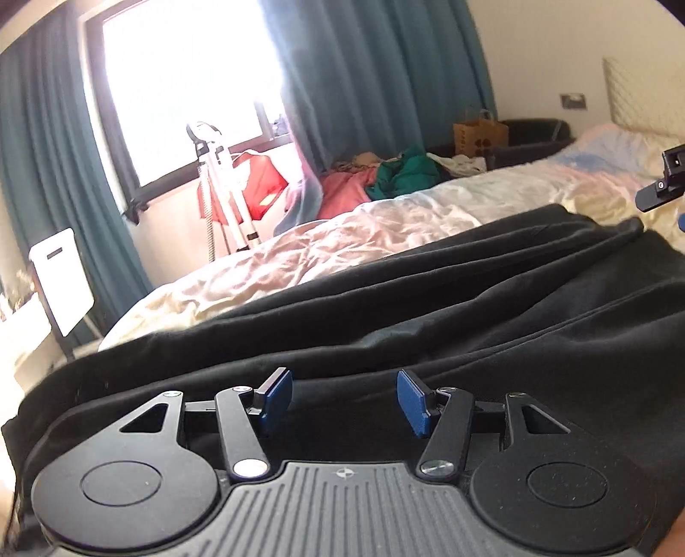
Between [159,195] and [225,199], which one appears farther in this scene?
[159,195]

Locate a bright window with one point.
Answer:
(188, 86)

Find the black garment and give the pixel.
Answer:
(449, 299)

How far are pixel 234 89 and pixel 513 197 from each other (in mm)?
1627

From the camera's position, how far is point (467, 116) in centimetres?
155.9

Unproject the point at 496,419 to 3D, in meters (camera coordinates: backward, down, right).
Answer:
(-0.090, 0.039, 0.049)

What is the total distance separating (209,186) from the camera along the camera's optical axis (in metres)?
1.09

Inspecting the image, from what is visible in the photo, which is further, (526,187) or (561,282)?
(526,187)

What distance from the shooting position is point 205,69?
1.35 m

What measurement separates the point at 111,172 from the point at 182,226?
1.840ft

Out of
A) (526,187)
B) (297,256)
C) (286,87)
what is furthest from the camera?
(286,87)

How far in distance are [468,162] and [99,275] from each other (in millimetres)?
2011

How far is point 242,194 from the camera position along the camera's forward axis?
1239 mm

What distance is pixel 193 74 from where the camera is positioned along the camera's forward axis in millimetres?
1335

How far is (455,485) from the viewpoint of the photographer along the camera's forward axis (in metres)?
0.06

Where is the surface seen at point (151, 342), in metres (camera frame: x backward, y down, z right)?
(-0.281, 0.046, -0.199)

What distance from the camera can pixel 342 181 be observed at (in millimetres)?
1400

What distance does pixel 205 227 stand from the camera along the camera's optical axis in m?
1.57

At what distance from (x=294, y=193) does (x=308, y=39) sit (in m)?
0.88
